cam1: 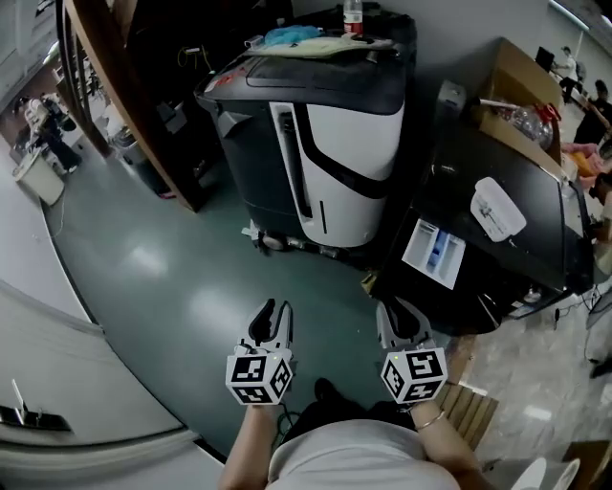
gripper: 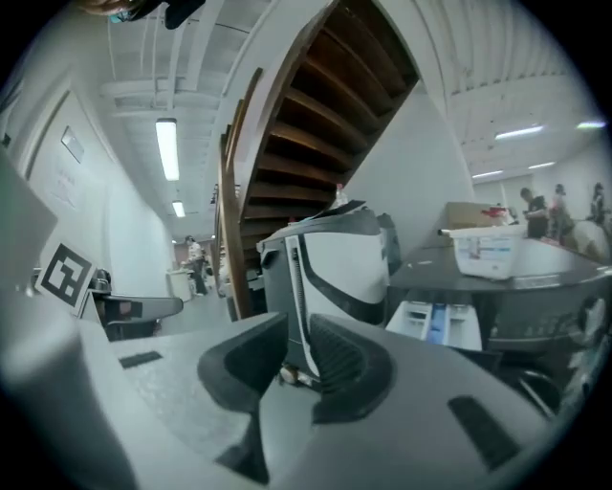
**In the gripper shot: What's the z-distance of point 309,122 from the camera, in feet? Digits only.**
3.2

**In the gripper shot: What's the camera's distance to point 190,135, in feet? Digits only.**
4.4

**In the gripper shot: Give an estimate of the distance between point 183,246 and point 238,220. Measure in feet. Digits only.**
10.7

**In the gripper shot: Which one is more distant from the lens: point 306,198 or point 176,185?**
point 176,185

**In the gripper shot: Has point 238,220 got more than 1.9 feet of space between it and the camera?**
yes

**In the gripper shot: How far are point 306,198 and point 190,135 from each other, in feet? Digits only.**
5.9

